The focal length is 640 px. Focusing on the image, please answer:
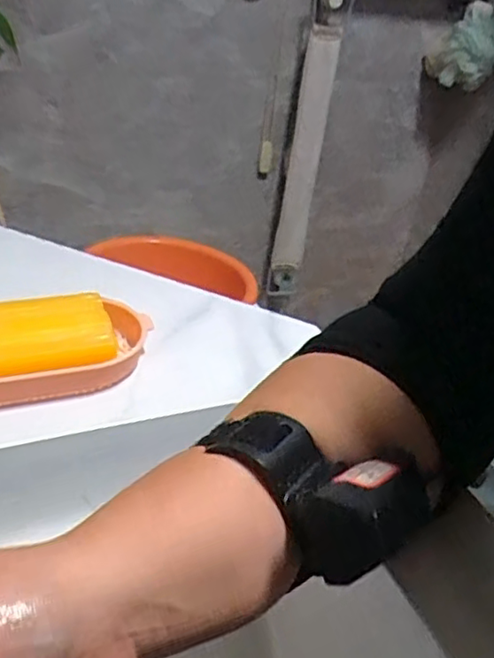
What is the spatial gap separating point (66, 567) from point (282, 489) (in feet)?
0.292

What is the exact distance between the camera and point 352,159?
1.688m

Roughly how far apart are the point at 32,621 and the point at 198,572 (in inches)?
2.50

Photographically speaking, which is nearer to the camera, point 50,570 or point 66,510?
point 50,570

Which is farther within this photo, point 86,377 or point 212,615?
point 86,377

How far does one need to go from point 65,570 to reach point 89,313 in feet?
0.771

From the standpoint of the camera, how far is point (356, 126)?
165.0 centimetres

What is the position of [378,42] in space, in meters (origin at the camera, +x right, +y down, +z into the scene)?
(0.307, -0.670, 1.544)

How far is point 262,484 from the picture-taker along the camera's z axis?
253mm

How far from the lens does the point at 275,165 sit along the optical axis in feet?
5.242

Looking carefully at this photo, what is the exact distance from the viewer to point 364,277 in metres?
2.019

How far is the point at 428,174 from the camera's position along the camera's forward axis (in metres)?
1.827

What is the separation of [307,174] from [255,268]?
295 millimetres

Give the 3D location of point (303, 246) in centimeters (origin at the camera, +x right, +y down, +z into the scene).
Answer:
(14.8, -21.6, 170.4)

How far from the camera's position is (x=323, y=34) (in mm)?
1398

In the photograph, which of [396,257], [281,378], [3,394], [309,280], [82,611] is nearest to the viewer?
[82,611]

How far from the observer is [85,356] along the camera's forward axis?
38.4 centimetres

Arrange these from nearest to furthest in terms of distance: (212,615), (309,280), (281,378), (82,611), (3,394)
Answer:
(82,611)
(212,615)
(281,378)
(3,394)
(309,280)

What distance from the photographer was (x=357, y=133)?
5.437ft

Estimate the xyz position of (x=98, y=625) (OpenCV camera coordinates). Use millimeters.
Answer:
(-49, 98, 204)

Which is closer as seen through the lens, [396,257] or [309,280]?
[309,280]

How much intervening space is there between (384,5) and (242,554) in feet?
4.724

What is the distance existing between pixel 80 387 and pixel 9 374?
4.4 centimetres
